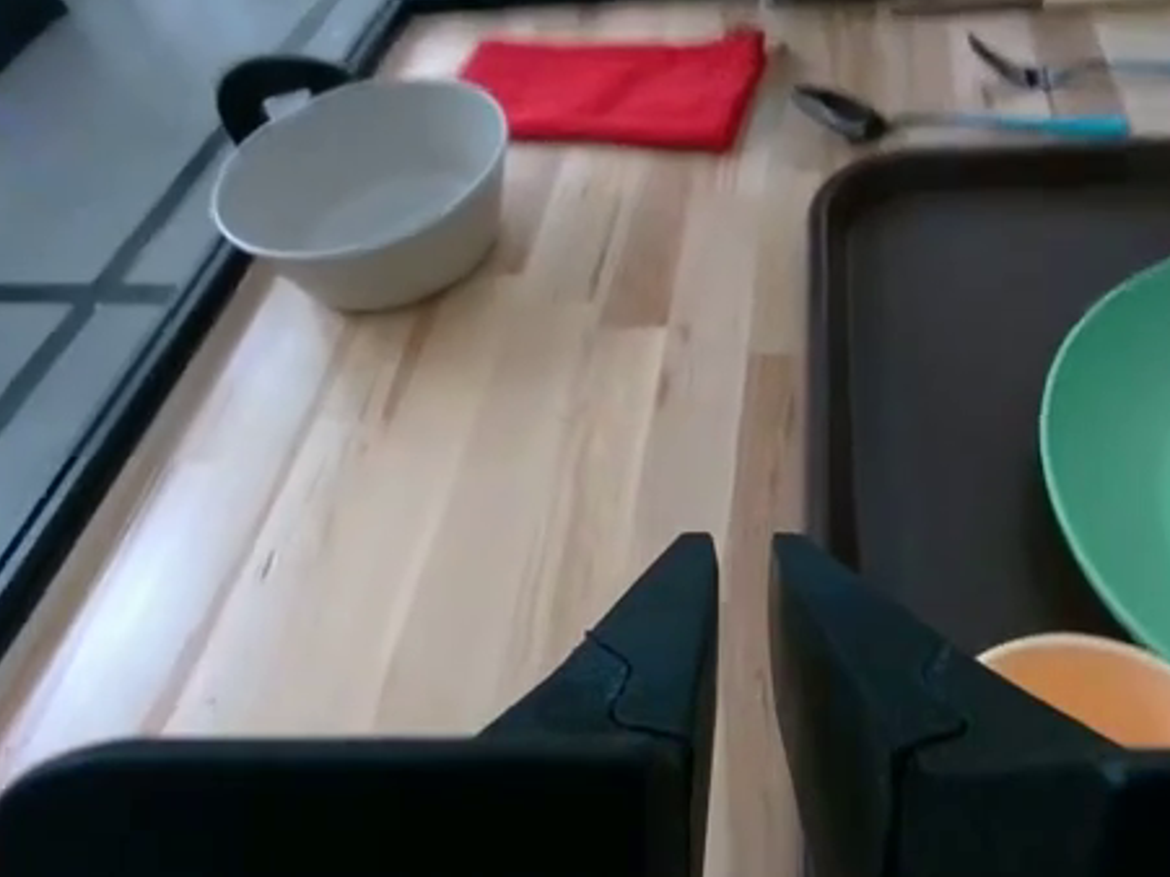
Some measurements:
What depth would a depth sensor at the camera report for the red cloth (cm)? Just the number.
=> 60.0
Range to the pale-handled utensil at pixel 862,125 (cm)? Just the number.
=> 53.8
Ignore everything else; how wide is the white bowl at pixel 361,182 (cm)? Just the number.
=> 16.2
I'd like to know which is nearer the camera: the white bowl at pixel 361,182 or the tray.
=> tray
